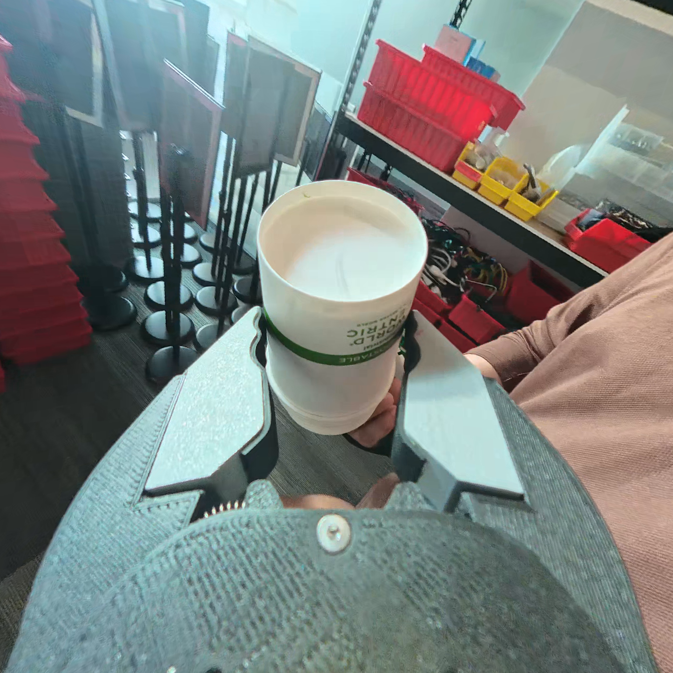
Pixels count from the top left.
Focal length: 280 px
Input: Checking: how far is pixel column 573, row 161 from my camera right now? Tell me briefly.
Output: Seen from the camera, pixel column 573, row 161 lies at a depth of 1034 mm.
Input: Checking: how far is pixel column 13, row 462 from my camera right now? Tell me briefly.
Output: Seen from the camera, pixel column 13, row 462 lies at a depth of 931 mm.
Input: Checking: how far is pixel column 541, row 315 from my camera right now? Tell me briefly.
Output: Seen from the camera, pixel column 541, row 315 lies at a depth of 1121 mm.
